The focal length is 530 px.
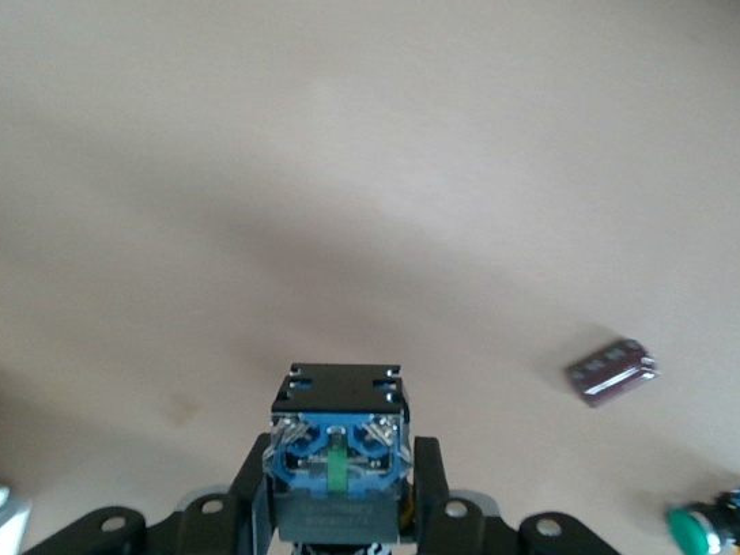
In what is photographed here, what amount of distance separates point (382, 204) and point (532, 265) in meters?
0.114

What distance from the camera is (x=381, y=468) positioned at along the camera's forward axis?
126 mm

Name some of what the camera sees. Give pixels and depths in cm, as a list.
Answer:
- red button (338,471): 12.6 cm

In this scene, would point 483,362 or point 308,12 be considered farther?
point 483,362

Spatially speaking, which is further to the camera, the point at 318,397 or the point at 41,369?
the point at 41,369

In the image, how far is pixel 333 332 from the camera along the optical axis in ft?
1.241

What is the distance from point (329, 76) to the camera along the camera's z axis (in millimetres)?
352

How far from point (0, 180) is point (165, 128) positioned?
0.120m

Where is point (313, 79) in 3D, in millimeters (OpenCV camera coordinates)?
(-38, -133, 352)

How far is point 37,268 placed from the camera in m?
0.375

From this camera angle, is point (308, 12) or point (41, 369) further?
point (41, 369)

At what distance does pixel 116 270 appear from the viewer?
0.374m

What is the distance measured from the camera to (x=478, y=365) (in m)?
0.380

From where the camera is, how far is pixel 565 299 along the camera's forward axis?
0.372 metres

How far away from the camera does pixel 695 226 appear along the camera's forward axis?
1.189 feet

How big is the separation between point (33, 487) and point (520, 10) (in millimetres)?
490

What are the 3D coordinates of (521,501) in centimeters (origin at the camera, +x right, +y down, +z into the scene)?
(11.6, 17.0, 39.6)

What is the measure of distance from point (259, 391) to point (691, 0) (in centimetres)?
40.1
